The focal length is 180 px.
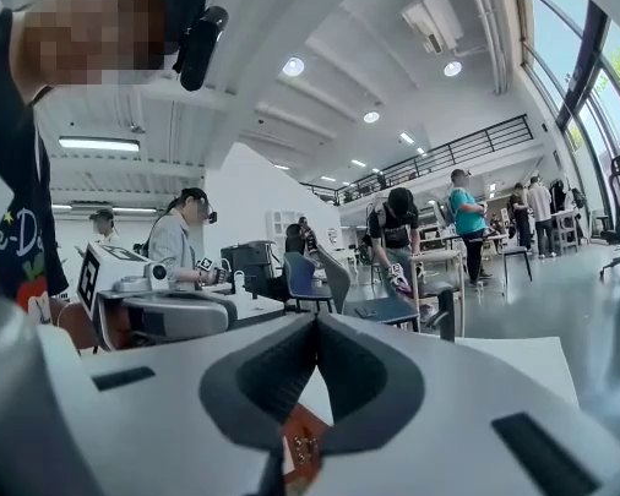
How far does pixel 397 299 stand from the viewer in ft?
3.55

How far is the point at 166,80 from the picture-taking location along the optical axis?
1.08 meters

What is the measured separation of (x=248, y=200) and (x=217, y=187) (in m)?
0.71

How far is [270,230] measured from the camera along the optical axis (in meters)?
3.94

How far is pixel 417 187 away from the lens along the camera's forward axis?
16.679 feet

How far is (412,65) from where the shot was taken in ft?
11.09

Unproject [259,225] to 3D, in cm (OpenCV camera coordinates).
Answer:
(-105.3, -44.4, 373.5)

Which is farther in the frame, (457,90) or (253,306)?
(457,90)

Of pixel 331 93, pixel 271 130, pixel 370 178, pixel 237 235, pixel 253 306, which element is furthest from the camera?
pixel 370 178

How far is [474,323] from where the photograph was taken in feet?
3.82

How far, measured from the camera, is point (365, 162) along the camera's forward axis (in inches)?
315.42

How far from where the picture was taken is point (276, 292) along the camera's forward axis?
2.03 m

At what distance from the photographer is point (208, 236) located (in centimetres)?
279.9

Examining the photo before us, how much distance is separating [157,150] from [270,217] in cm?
250.9

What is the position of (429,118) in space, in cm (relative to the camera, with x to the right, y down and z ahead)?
(391.5, -414.0, 448.3)

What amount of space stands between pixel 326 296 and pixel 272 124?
22.152ft

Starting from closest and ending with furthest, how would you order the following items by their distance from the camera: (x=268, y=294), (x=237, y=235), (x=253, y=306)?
(x=253, y=306) < (x=268, y=294) < (x=237, y=235)

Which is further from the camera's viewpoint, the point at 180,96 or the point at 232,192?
the point at 232,192

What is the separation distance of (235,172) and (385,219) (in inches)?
127.66

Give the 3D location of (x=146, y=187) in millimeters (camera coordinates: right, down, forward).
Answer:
(-3784, -1267, 3322)

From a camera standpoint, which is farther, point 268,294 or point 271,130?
point 271,130

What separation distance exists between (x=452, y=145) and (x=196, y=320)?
671.6 cm

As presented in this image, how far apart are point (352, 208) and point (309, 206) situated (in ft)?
8.75
